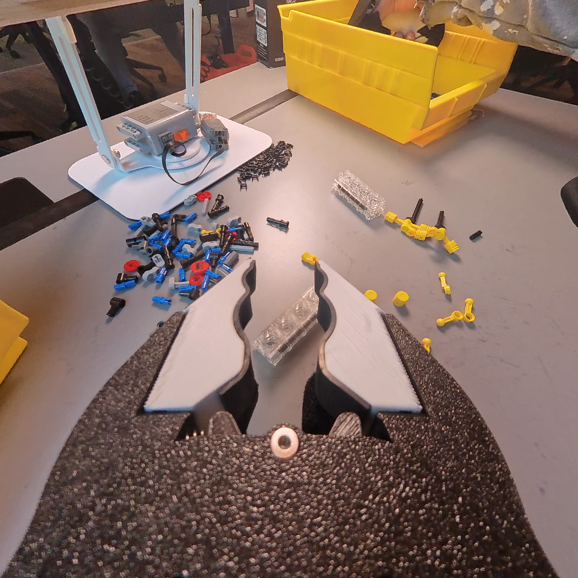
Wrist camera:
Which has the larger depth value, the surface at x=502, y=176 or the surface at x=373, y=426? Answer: the surface at x=502, y=176
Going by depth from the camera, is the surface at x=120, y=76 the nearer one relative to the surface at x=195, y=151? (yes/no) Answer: no
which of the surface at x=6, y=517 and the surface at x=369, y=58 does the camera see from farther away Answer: the surface at x=369, y=58
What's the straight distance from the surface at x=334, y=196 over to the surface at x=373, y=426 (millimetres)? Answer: 265 millimeters
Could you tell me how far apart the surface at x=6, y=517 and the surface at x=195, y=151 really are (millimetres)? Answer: 350 millimeters
